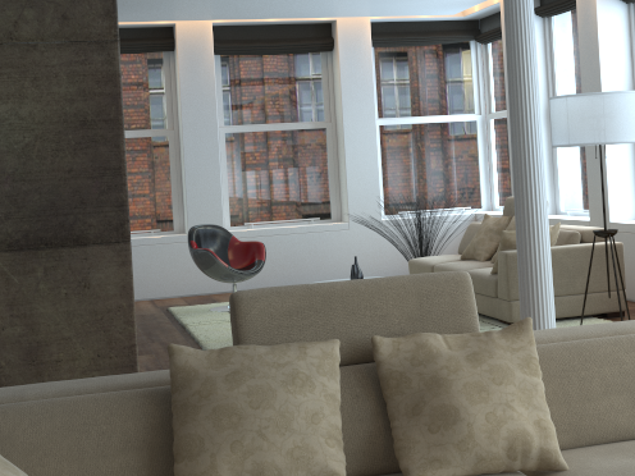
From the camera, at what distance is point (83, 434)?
329cm

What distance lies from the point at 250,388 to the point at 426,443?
53 cm

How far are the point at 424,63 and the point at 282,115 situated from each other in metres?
1.85

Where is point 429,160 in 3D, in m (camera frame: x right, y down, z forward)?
(1.34, -0.93, 13.50)

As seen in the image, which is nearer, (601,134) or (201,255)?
(601,134)

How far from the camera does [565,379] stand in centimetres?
361

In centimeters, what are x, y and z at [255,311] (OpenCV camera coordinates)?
(-19, 22, 352)

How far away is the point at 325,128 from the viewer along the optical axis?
1321 centimetres

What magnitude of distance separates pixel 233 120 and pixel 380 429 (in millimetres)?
9833

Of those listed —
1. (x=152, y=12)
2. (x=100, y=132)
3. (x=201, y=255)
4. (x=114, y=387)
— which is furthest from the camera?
(x=152, y=12)

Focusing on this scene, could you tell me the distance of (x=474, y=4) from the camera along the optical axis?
478 inches

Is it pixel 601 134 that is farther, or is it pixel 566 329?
pixel 601 134

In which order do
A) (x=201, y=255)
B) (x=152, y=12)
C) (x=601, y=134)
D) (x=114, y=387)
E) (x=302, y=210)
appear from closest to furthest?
(x=114, y=387) < (x=601, y=134) < (x=201, y=255) < (x=152, y=12) < (x=302, y=210)

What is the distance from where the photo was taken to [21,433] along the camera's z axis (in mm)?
3269

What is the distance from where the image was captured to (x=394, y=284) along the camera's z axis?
11.9 feet

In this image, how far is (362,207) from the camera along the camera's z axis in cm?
1301

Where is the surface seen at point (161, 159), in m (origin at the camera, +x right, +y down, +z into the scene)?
(-1.74, -0.89, 12.81)

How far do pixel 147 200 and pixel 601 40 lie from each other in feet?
17.8

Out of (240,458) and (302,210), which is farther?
(302,210)

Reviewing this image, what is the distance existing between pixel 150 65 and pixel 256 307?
965cm

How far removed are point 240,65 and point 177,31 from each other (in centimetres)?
89

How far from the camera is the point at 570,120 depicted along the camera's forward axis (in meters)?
7.92

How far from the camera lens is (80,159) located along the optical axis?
5669mm
